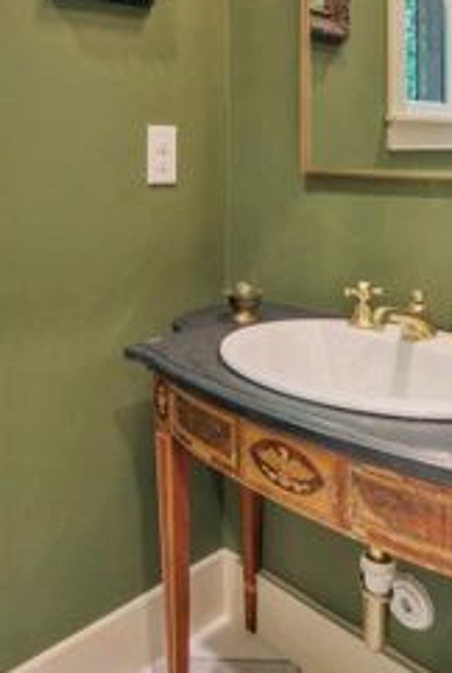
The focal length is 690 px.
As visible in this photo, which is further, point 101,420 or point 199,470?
point 199,470

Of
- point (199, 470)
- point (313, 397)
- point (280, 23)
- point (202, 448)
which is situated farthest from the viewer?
point (199, 470)

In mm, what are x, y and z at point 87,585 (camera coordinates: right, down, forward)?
(-282, 464, 1530)

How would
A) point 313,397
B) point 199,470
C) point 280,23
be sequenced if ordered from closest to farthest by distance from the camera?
point 313,397 → point 280,23 → point 199,470

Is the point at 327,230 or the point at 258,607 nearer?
the point at 327,230

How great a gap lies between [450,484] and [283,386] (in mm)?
258

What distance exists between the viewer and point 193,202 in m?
1.54

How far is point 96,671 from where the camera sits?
5.18 feet

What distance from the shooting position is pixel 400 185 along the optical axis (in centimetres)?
131

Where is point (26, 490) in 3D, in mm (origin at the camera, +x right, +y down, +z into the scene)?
(-376, 265, 1378)

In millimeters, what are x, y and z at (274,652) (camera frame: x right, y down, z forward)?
(98, 654, 1770)

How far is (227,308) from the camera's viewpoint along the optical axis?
1.49 meters

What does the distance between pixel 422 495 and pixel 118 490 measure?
0.78 metres

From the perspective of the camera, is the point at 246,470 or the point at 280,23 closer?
the point at 246,470

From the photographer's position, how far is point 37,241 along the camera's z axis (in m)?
1.27

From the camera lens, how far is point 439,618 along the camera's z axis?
1.46m

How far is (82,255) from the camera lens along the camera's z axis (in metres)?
1.35

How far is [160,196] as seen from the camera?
57.6 inches

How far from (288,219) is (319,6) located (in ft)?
1.51

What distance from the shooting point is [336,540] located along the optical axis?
5.30 feet

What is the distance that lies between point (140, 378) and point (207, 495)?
0.39m

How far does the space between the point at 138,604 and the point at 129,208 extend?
83 centimetres

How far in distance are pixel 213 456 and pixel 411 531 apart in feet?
1.11
